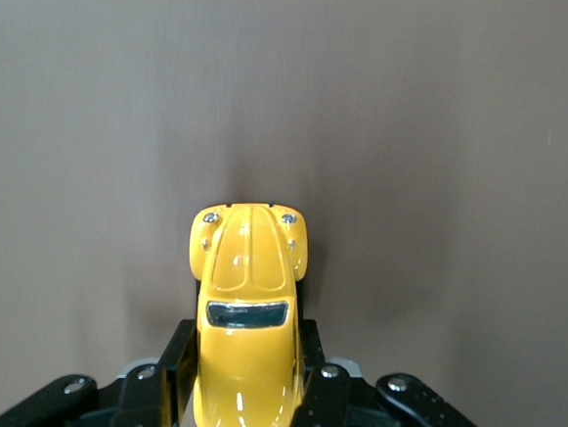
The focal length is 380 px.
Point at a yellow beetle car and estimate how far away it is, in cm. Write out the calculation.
Location: (246, 246)
Opposite edges: (196, 315), (297, 315)
Size in the image = 297 - 196 = 101 px
Real size: about 3.6 cm
Depth = focal length * real size / size in the image = 380 * 3.6 / 101 = 13.5 cm
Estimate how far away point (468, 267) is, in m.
0.170
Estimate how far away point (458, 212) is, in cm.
16.8
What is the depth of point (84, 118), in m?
0.160
